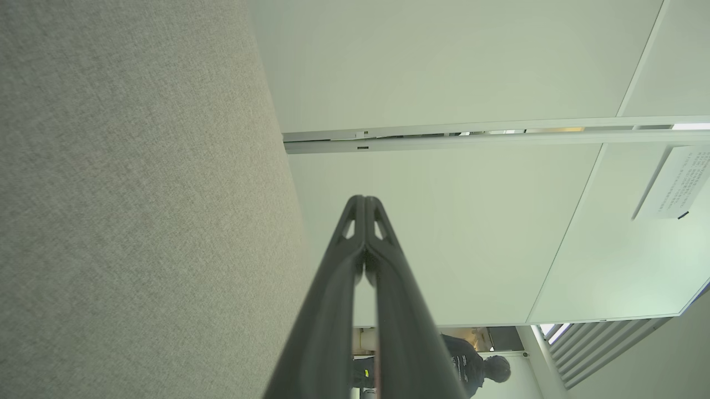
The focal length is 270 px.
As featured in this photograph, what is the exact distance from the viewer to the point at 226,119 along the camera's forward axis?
10.60 inches

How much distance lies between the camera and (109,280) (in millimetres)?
151

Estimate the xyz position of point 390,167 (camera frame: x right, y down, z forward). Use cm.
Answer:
(11.4, -7.6, 87.3)

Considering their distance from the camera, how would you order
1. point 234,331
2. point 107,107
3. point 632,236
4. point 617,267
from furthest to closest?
point 617,267
point 632,236
point 234,331
point 107,107

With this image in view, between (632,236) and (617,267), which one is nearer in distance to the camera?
(632,236)

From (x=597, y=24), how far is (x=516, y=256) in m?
0.790

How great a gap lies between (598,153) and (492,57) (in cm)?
45.3

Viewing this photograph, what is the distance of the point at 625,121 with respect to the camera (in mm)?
712

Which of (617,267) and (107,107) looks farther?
(617,267)

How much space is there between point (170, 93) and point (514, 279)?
129.8 centimetres

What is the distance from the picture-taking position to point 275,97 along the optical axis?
763mm

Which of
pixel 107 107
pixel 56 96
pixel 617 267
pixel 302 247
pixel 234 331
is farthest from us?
pixel 617 267

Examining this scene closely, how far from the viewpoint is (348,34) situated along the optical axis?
0.666 meters

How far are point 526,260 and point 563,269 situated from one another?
0.494ft

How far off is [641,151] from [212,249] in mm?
1123

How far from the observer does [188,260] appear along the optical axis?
21.3 cm

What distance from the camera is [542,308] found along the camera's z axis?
117.7 cm

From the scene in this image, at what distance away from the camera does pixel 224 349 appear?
0.844 ft

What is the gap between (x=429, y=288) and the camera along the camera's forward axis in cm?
119.6

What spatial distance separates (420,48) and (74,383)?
77.5 centimetres

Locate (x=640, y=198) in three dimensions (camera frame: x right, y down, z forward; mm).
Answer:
(934, 28, 839)

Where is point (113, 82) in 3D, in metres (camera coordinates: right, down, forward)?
(-0.143, -0.064, 0.152)

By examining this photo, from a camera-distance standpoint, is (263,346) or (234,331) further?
(263,346)
